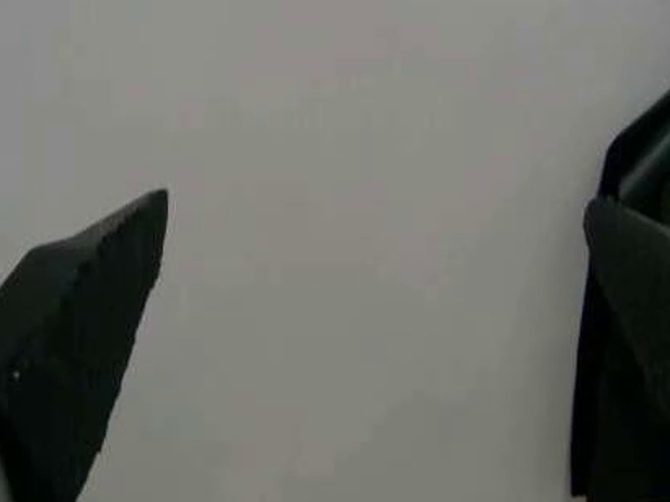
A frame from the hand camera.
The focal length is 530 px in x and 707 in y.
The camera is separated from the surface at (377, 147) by 47.8 cm.
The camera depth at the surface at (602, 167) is 47.2 cm.
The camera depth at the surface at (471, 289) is 50.4 cm.
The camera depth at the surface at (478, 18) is 44.9 cm.
